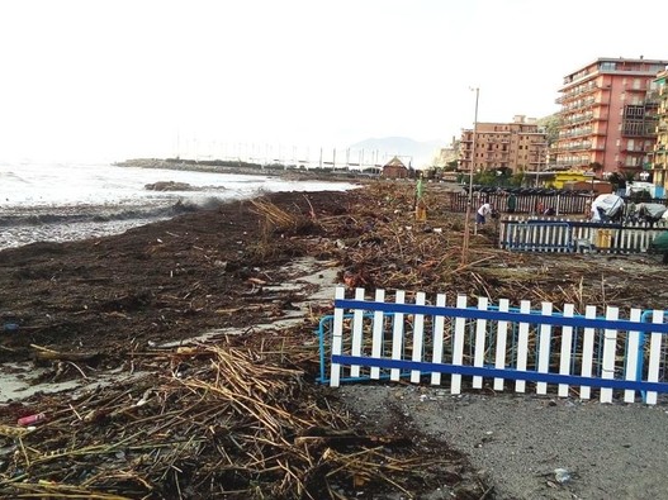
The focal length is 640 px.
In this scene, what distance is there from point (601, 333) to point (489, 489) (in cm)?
281

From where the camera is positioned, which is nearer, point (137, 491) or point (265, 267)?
point (137, 491)

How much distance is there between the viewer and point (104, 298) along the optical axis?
10127 millimetres

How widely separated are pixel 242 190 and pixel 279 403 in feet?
183

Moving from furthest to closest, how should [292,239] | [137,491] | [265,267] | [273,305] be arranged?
[292,239] > [265,267] > [273,305] > [137,491]

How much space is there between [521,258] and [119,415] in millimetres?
12819

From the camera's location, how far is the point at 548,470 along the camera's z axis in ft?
15.3

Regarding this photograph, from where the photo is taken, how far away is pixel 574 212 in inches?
1588

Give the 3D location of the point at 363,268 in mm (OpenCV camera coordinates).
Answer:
(580, 378, 12762)

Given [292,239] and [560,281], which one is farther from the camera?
[292,239]

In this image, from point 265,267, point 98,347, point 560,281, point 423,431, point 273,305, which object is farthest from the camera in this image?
point 265,267

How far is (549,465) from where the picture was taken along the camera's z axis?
15.6 feet

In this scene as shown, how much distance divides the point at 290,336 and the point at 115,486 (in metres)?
3.78

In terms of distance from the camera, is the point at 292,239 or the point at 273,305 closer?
the point at 273,305

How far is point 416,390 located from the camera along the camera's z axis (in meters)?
6.19

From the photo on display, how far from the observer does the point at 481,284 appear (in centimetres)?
1049

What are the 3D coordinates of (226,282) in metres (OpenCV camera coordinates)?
(-2.04, 0.62, 12.18)

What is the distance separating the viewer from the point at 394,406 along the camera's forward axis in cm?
577

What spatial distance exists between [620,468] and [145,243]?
15139 mm

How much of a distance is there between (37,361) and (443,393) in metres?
4.45

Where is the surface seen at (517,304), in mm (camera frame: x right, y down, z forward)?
(2704, 802, 9435)

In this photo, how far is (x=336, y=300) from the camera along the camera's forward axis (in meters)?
6.41

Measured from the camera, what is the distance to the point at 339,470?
4.43m
